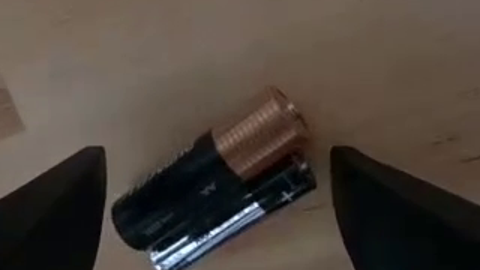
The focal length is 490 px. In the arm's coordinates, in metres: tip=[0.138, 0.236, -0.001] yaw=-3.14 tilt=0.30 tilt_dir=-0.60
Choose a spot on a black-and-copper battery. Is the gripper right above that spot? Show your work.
Black-and-copper battery: at (216, 158)
Spot straight below the gripper: (216, 168)
Error right in the picture ≈ 0.001 m
Error up in the picture ≈ 0.005 m
Picture right, in the arm's axes = (cos(yaw), sin(yaw)) = (cos(-3.14), sin(-3.14)) = (-1.000, -0.002)
Picture up, in the arm's axes = (-sin(yaw), cos(yaw)) = (0.002, -1.000)
Move = error right · picture right + error up · picture up = 0.001 · (-1.000, -0.002) + 0.005 · (0.002, -1.000) = (-0.001, -0.005) m
New position = tip + move = (0.138, 0.236) + (-0.001, -0.005) = (0.137, 0.231) m
Distance to move = √((-0.001)² + (-0.005)²) = 0.005 m
Lined up (within 0.02 m)? 0.005 < 0.02, so yes
